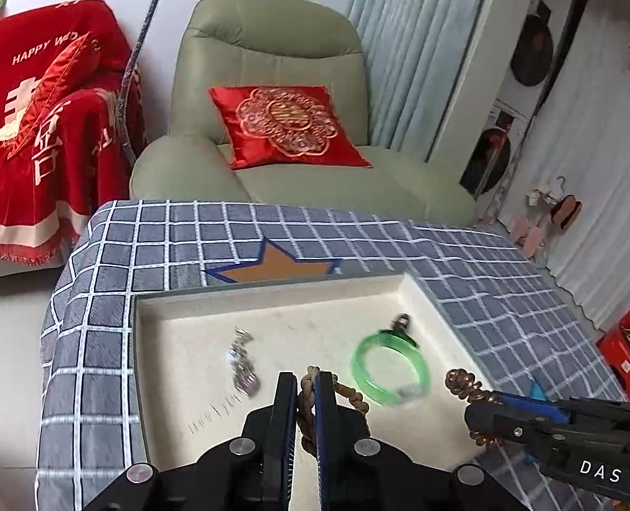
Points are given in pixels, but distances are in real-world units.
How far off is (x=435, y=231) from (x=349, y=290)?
292 millimetres

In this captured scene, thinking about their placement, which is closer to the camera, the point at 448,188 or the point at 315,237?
the point at 315,237

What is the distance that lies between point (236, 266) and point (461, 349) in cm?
25.5

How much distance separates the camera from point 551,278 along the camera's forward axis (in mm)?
1974

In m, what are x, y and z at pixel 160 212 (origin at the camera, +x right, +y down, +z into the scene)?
(-0.205, -0.063, 0.409)

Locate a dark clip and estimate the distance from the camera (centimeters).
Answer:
[403, 324], 32.2 centimeters

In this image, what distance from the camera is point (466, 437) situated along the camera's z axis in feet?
0.81

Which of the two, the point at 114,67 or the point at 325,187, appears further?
the point at 114,67

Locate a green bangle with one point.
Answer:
(388, 369)

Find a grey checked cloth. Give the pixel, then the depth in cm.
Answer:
(99, 359), 22.1 cm

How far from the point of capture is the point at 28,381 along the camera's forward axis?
0.62m

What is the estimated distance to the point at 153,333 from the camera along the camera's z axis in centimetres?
25.6

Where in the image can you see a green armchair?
(270, 90)

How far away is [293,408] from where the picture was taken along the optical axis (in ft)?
0.31

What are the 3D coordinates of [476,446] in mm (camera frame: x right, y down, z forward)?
(150, 169, 239)

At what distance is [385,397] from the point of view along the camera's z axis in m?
0.26

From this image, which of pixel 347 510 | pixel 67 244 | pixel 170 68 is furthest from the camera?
pixel 170 68

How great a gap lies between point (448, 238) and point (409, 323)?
26.8 cm

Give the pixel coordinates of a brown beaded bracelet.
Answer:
(305, 415)

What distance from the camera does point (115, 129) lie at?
2.200 feet

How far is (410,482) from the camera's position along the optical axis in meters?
0.06

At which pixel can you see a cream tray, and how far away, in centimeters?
(174, 359), 24.3 centimeters

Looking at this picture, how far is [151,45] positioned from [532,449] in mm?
1689
